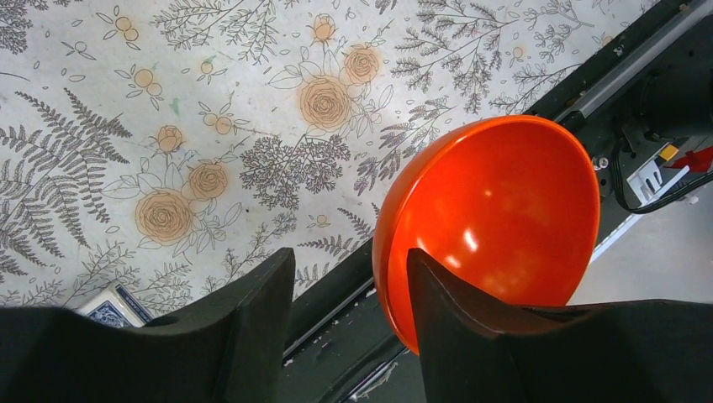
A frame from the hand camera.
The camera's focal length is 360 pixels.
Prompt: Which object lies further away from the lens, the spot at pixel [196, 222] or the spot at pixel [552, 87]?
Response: the spot at pixel [552, 87]

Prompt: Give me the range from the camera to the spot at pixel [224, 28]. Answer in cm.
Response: 25.7 cm

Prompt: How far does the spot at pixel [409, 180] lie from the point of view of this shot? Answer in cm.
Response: 14.1 cm

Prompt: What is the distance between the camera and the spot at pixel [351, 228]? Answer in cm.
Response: 29.6 cm

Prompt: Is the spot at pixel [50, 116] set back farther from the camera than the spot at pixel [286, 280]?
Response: yes

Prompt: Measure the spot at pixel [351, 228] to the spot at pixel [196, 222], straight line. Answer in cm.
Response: 11.8 cm

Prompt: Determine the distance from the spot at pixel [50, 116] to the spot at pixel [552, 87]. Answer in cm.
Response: 39.1 cm

